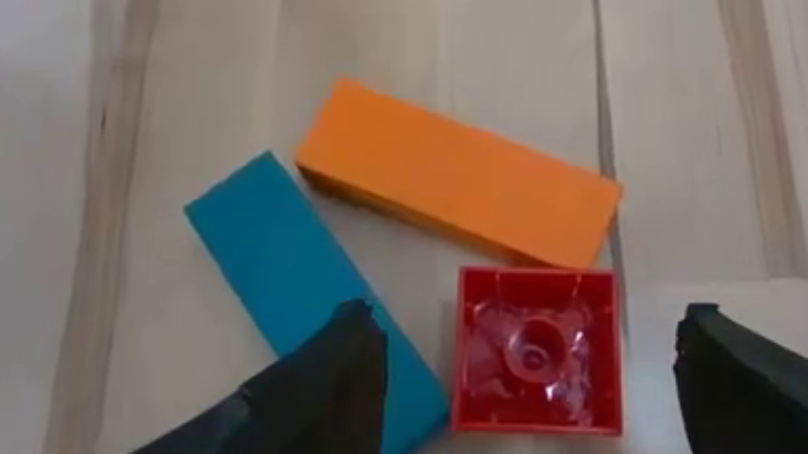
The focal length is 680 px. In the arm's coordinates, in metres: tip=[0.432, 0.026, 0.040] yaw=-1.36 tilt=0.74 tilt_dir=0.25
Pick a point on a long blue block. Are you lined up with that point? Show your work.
Long blue block: pixel (282, 259)
Where the gripper would land if it went straight down: (529, 361)
Offset right in the picture ≈ -0.053 m
Offset up in the picture ≈ 0.024 m
Picture right, in the arm's axes = (cos(yaw), sin(yaw)) = (cos(-1.36), sin(-1.36)) = (0.209, -0.978)
Picture up, in the arm's axes = (-sin(yaw), cos(yaw)) = (0.978, 0.209)
Move = offset right × picture right + offset up × picture up = -0.053 × (0.209, -0.978) + 0.024 × (0.978, 0.209) = (0.012, 0.057) m
Goal = tip + move = (0.432, 0.026) + (0.012, 0.057) = (0.444, 0.083) m
Distance to move = √(0.012² + 0.057²) = 0.058 m
Lined up (within 0.02 m)? 0.058 ≥ 0.02, so no
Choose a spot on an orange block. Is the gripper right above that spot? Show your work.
Orange block: pixel (389, 154)
Where the gripper would land if it went straight down: (529, 361)
Offset right in the picture ≈ -0.031 m
Offset up in the picture ≈ 0.047 m
Picture right, in the arm's axes = (cos(yaw), sin(yaw)) = (cos(-1.36), sin(-1.36)) = (0.209, -0.978)
Picture up, in the arm's axes = (-sin(yaw), cos(yaw)) = (0.978, 0.209)
Move = offset right × picture right + offset up × picture up = -0.031 × (0.209, -0.978) + 0.047 × (0.978, 0.209) = (0.039, 0.040) m
Goal = tip + move = (0.432, 0.026) + (0.039, 0.040) = (0.471, 0.066) m
Distance to move = √(0.039² + 0.040²) = 0.056 m
Lined up (within 0.02 m)? 0.056 ≥ 0.02, so no
